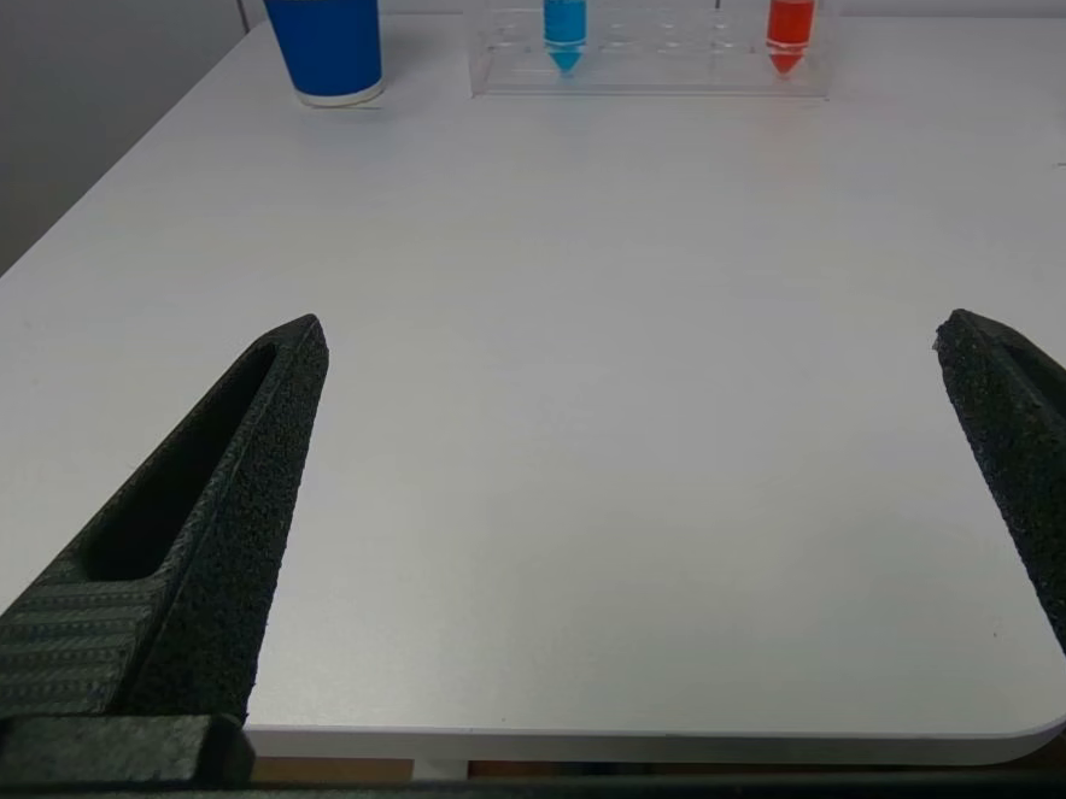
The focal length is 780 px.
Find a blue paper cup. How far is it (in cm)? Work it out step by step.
Position in the image: (328, 43)
Edge pixels: (271, 21), (377, 15)
Span in pixels = √((377 - 271)² + (21 - 15)²) = 106 px
Real span ≈ 6.3 cm
Distance = focal length · real span / span in pixels = 780 · 6.3 / 106 = 46.4 cm
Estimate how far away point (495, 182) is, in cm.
43.1
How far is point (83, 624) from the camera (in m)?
0.068
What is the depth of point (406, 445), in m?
0.285
